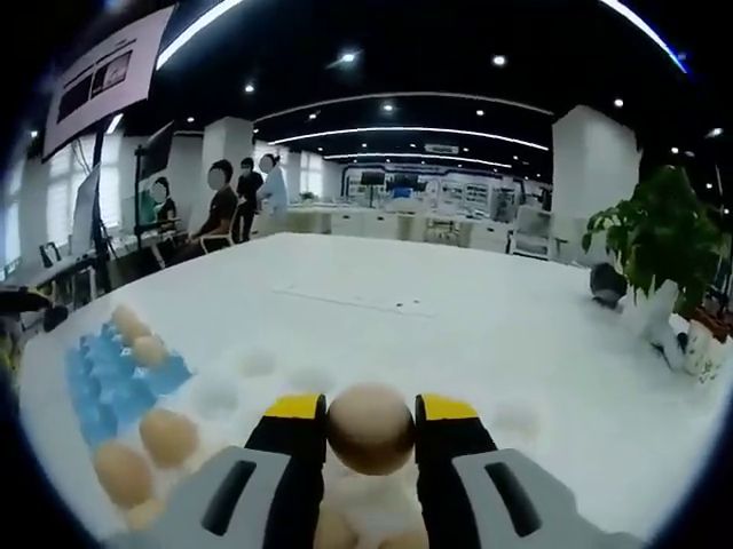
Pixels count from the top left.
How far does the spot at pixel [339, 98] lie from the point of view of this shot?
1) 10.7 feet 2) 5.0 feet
1) 10.7 feet

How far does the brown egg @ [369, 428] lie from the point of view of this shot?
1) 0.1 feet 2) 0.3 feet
2) 0.3 feet

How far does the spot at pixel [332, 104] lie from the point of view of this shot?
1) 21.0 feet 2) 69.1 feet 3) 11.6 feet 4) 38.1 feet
3) 11.6 feet

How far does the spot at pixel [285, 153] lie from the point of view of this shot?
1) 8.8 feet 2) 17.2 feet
2) 17.2 feet

